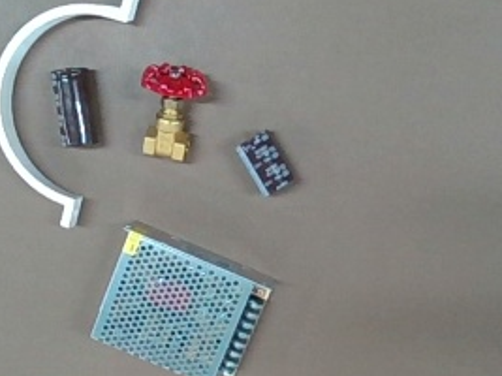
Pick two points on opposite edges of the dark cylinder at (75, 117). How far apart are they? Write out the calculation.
Actual size ≈ 6.2 cm
Edge pixels: (69, 68), (80, 146)
Size in pixels = √((80 - 69)² + (146 - 68)²) = 79 px
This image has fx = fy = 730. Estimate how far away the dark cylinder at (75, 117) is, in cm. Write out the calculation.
Depth = focal length · actual size / size in pixels = 730 · 6.2 / 79 = 57.3 cm
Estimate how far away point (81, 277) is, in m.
0.636
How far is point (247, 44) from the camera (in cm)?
58.4
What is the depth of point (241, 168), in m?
0.606
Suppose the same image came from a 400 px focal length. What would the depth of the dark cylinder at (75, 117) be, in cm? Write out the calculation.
Depth = focal length · actual size / size in pixels = 400 · 6.2 / 79 = 31.4 cm
